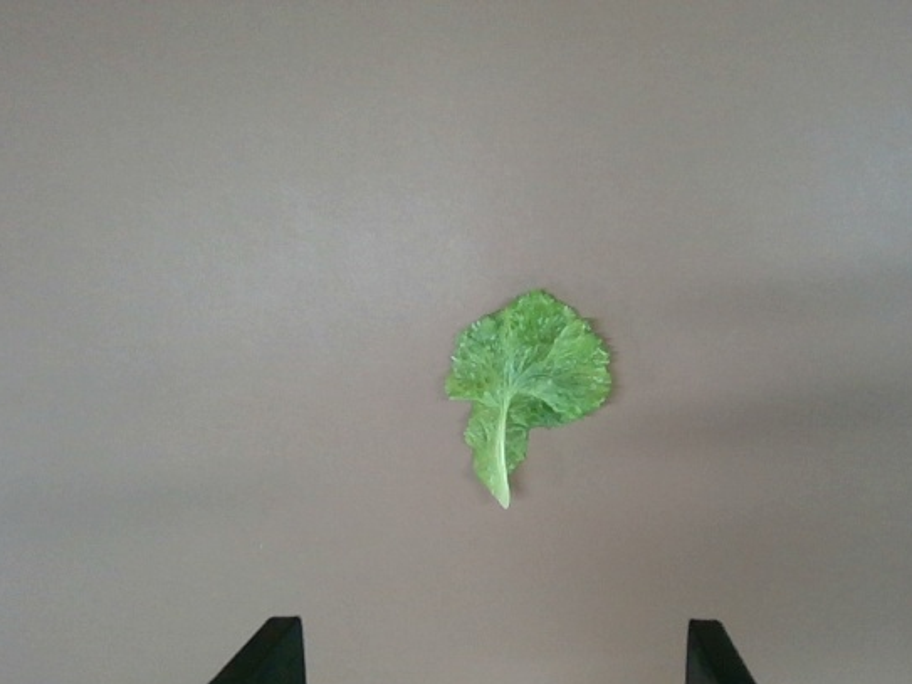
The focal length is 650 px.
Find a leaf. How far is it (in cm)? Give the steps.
Pixel: (533, 360)
Edge pixels: (465, 439), (579, 317)
Apparent span = √((579 - 465)² + (439 - 317)²) = 167 px
True span ≈ 13.9 cm
Distance from the camera = focal length · true span / apparent span = 650 · 13.9 / 167 = 54.1 cm
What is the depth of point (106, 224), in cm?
52.7
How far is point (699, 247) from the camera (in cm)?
50.6
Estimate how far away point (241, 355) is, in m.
0.544
